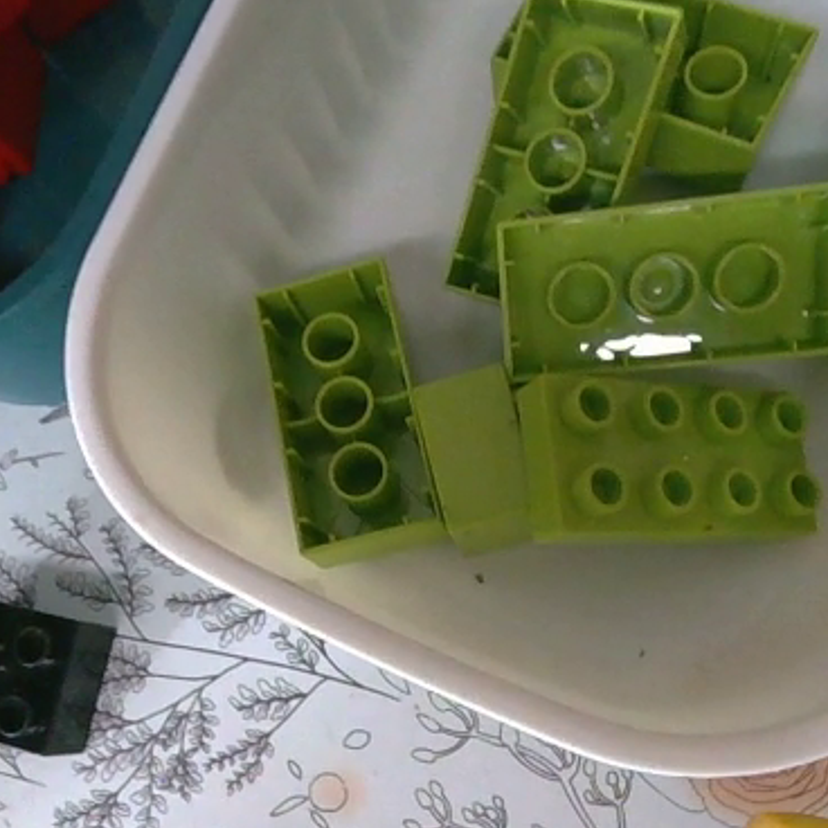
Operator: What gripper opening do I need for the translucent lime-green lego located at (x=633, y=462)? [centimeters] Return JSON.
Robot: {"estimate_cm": 3.0}
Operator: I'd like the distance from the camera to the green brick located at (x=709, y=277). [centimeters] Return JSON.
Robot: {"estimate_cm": 17.2}
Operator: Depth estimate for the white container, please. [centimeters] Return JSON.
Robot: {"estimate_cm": 21.3}
